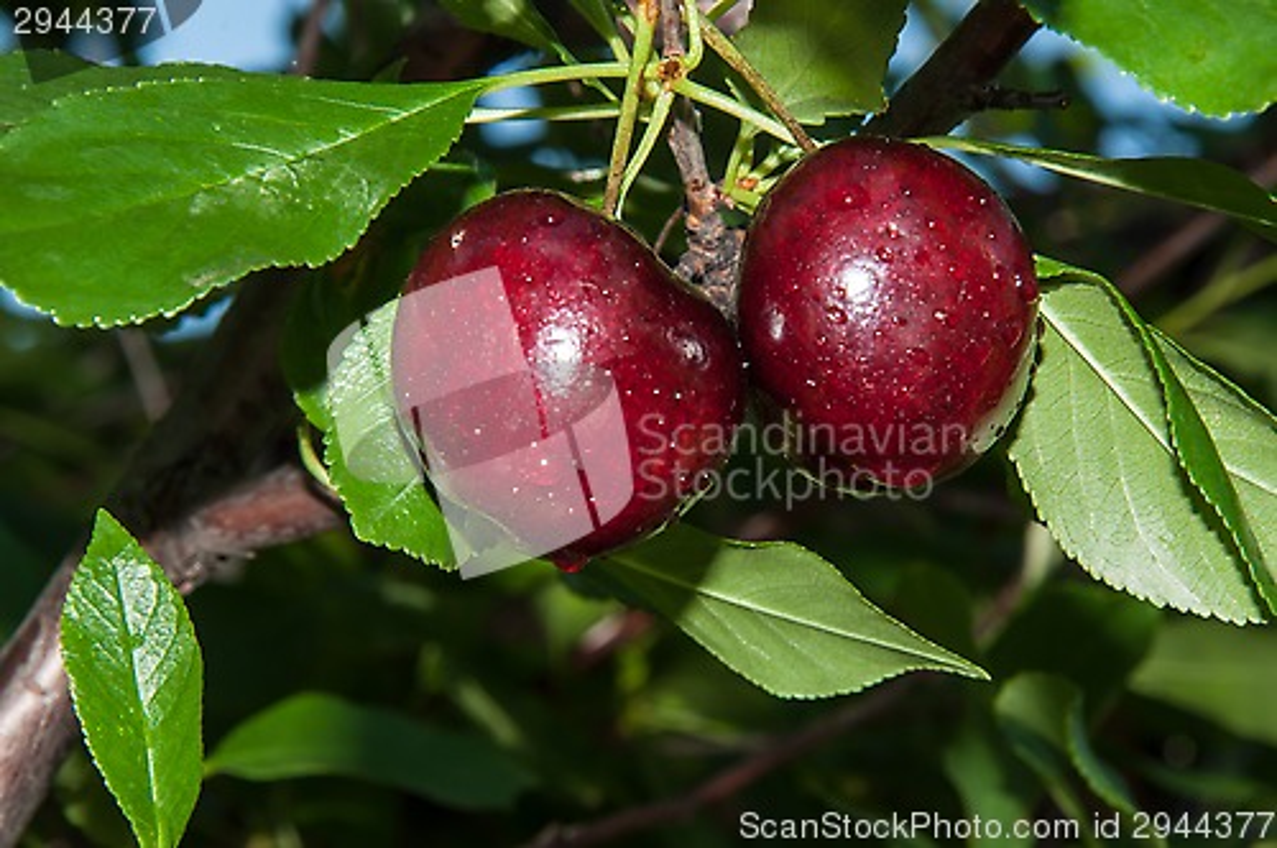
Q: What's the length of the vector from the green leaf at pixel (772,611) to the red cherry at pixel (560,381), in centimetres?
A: 3.6 cm
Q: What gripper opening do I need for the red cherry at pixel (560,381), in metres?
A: 0.021 m
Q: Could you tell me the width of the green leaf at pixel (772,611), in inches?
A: 0.4 in
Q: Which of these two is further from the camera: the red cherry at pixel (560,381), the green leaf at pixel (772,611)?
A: The green leaf
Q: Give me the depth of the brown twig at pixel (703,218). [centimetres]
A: 17.3 cm
